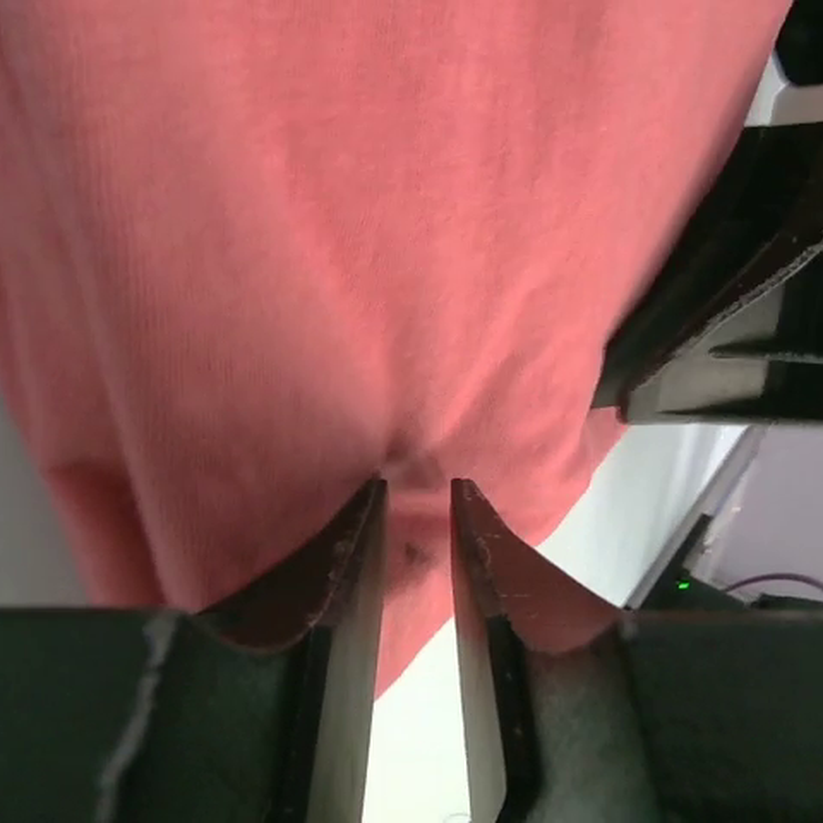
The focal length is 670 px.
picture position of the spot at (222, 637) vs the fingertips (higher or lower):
lower
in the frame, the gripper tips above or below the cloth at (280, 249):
below
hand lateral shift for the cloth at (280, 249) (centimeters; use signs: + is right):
-1.8
